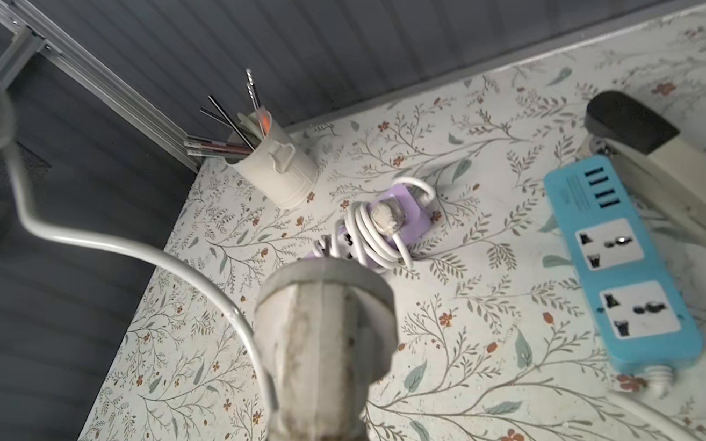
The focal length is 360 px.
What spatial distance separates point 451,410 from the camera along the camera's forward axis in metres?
0.313

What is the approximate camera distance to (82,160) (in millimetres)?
697

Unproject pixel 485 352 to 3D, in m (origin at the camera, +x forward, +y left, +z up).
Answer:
(0.323, -0.114, -0.108)

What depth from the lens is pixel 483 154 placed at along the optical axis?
1.390 feet

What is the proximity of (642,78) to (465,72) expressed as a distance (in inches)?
7.36

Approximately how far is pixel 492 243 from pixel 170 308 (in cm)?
55.3

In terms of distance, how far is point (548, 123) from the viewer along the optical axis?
1.311ft

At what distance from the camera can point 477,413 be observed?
0.992 feet

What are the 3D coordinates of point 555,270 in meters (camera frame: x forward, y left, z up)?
(0.327, -0.173, -0.041)

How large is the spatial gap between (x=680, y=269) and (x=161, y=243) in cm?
86.9

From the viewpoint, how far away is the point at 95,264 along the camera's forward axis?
0.694 metres

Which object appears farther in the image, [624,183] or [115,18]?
[115,18]

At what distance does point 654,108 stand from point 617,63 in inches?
2.59

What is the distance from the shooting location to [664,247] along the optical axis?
0.974 feet

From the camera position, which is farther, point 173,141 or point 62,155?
point 173,141

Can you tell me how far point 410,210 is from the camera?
14.77 inches

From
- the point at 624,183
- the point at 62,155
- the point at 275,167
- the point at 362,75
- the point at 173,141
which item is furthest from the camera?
the point at 173,141

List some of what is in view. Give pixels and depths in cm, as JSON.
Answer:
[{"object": "plug", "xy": [324, 360], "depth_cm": 6.4}, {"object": "purple outlet block", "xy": [403, 217], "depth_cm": 37.1}, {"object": "flat blue outlet block", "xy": [620, 266], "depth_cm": 27.9}, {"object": "beige stapler", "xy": [682, 194], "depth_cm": 28.1}]
